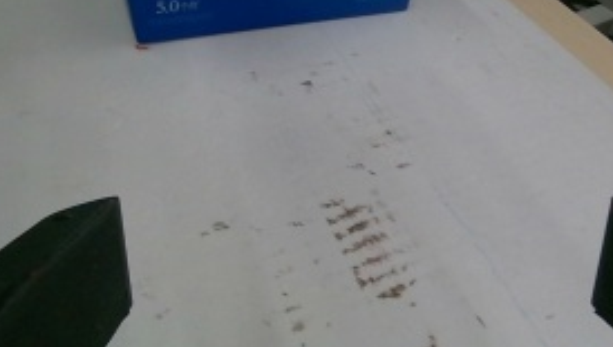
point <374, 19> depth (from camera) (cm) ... 45
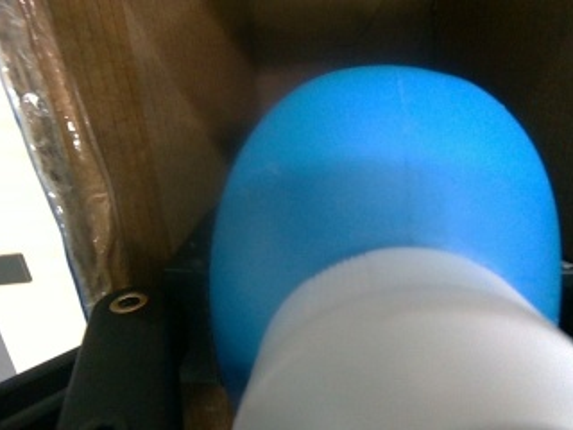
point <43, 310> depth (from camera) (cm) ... 29
